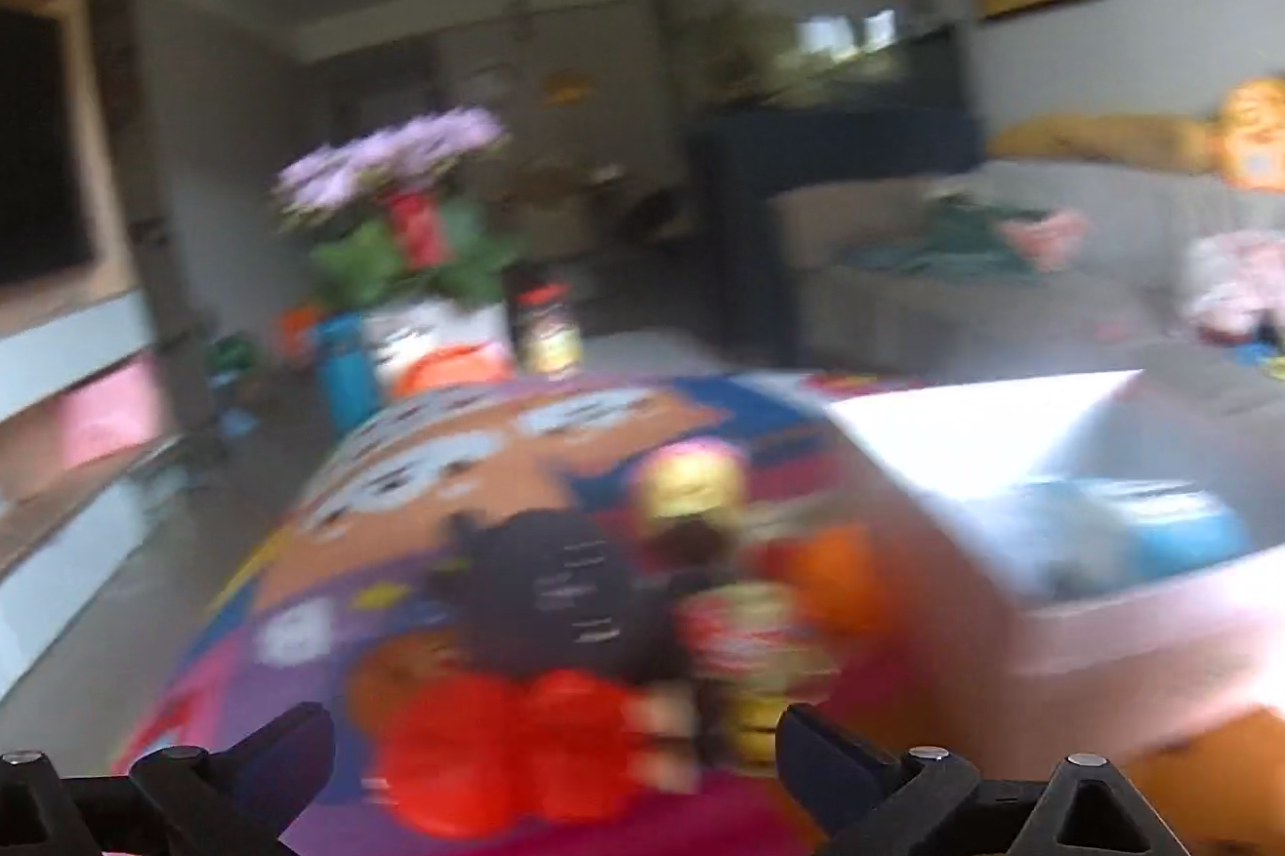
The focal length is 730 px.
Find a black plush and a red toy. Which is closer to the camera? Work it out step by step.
Black plush: at (559, 600), depth ≈ 22.2 cm
Red toy: at (501, 768), depth ≈ 19.6 cm
Comparison: 19.6 < 22.2
Closer to the camera: red toy
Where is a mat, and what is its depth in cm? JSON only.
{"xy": [452, 464], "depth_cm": 47.7}
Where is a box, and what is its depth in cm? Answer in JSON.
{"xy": [1136, 631], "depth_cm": 15.6}
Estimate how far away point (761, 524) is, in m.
0.336
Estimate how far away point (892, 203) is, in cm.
173.1
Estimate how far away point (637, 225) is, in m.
3.793
